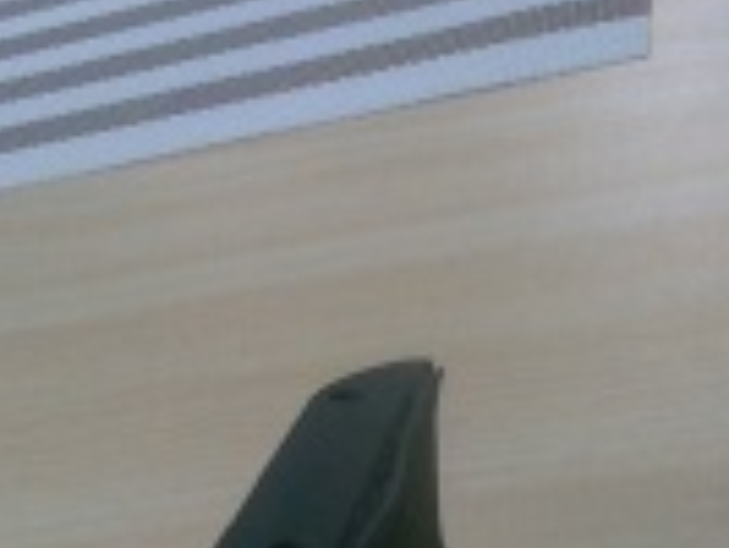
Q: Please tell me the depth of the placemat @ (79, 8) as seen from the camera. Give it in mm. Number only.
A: 358
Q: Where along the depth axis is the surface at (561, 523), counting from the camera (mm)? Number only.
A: 172
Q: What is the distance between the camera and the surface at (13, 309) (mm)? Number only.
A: 266
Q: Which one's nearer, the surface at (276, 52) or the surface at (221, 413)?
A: surface at (221, 413)
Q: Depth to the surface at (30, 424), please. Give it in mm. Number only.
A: 237
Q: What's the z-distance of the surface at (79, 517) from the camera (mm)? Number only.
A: 214
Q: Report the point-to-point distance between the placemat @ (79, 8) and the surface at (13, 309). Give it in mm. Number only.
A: 123
